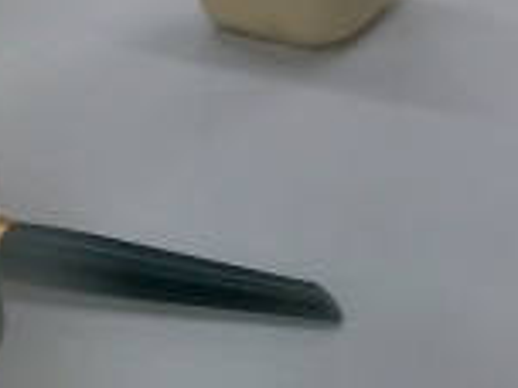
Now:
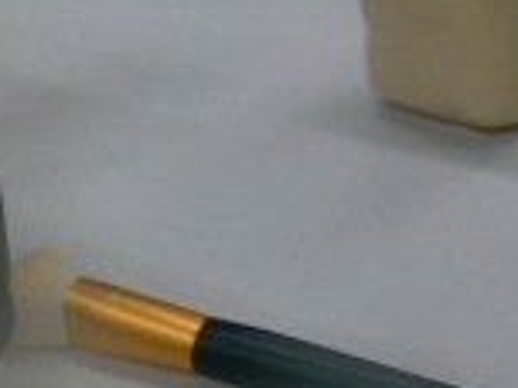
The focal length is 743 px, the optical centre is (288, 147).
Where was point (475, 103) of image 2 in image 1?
[296, 22]
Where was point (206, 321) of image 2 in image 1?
[11, 225]
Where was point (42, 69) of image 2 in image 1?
out of view
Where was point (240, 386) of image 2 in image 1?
[46, 285]
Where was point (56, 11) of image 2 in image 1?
out of view
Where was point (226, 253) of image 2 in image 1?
[46, 169]
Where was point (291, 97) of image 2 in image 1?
[125, 23]
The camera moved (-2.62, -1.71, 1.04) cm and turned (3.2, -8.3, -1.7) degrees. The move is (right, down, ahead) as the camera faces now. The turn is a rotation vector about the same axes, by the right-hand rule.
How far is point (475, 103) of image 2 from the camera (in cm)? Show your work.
Match in image 1: (296, 22)
Lens distortion: small
Corrected for the turn = (296, 22) rotated by (-3.2, 8.3, 1.7) degrees = (407, 65)
Shift in x = 407 − 475 = -68 px
Pixels from centre = 407 − 288 = 119 px
Depth = (focal length × move right − pixels from centre × move ahead) / shift = (743 × (-2.62) − 119 × 1.04) / (-68) = (-1946.66 − 123.76) / (-68) = -2070.42 / (-68) = 30.4 cm
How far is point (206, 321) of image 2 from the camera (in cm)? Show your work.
Match in image 1: (11, 225)
Lens distortion: small
Corrected for the turn = (11, 225) rotated by (-3.2, 8.3, 1.7) degrees = (124, 257)
Shift in x = 124 − 206 = -82 px
Pixels from centre = 124 − 288 = -164 px
Depth = (focal length × move right − pixels from centre × move ahead) / shift = (743 × (-2.62) − (-164) × 1.04) / (-82) = (-1946.66 − (-170.56)) / (-82) = -1776.1 / (-82) = 21.7 cm
